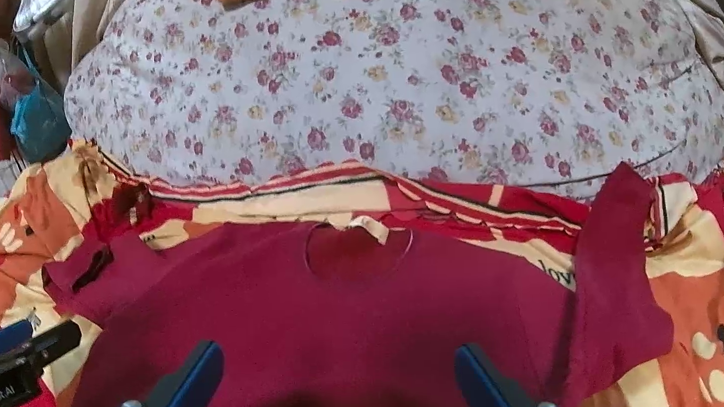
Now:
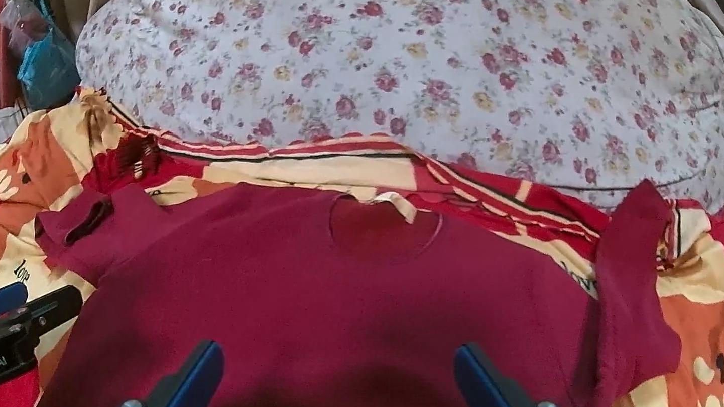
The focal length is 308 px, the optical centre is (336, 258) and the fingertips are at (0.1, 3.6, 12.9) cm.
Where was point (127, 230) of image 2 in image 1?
[127, 274]
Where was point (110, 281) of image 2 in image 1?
[115, 322]
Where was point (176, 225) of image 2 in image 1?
[170, 267]
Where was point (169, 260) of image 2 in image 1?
[167, 300]
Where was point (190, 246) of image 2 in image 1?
[183, 286]
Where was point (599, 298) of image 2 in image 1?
[578, 292]
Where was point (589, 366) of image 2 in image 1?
[567, 361]
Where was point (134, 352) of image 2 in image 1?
[140, 383]
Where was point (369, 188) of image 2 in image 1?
[345, 214]
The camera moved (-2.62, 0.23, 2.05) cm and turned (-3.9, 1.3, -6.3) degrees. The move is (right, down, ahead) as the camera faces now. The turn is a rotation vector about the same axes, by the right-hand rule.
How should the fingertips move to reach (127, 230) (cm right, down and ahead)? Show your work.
In image 1: (127, 274)
Lens distortion: too large to triangulate
Depth ≈ 23.5 cm
Right of the camera ≈ -19.2 cm
Down from the camera ≈ -2.7 cm
Offset = (right, down, depth) - fingertips = (-19.2, -2.7, 23.5) - (0.1, 3.6, 12.9) = (-19.3, -6.3, 10.6) cm
Would closing now pinch that exact spot? no
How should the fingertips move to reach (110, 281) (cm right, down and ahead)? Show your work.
In image 1: (115, 322)
Lens distortion: too large to triangulate
Depth ≈ 19.4 cm
Right of the camera ≈ -17.7 cm
Down from the camera ≈ 1.8 cm
Offset = (right, down, depth) - fingertips = (-17.7, 1.8, 19.4) - (0.1, 3.6, 12.9) = (-17.8, -1.8, 6.5) cm
Would closing now pinch that exact spot? no
